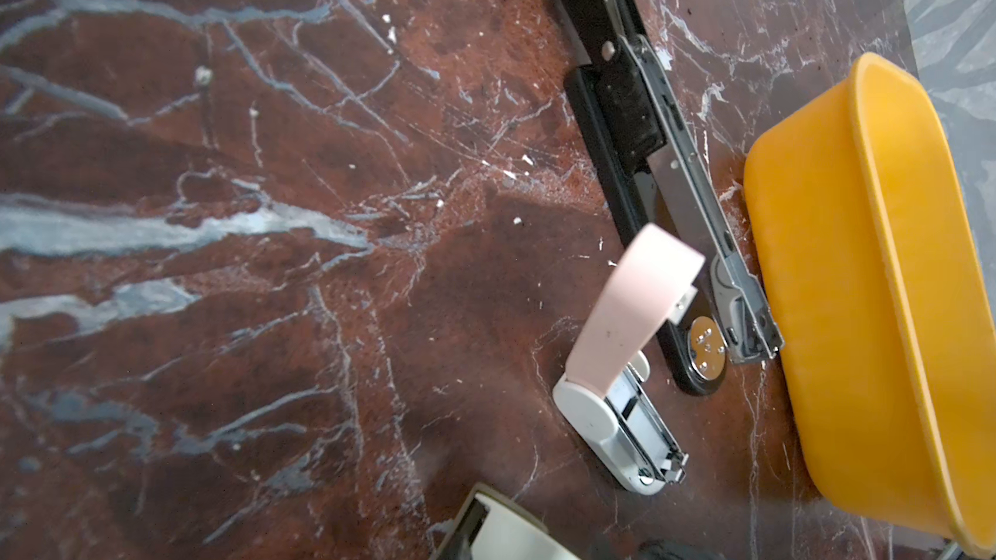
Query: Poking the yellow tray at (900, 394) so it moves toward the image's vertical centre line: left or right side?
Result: Right.
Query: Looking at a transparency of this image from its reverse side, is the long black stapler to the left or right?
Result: Left.
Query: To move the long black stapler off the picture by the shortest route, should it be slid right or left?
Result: Right.
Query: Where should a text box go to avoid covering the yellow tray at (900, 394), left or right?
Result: Left.
